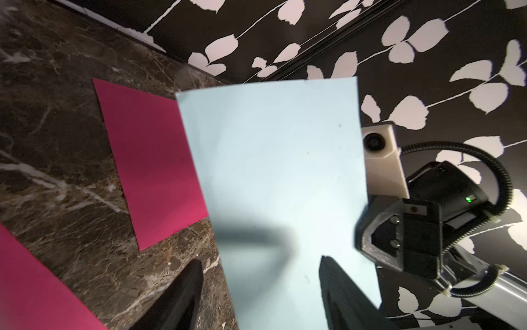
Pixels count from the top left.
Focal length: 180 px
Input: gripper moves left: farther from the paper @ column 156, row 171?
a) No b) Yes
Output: a) No
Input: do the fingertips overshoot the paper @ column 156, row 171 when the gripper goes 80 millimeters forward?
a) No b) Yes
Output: a) No
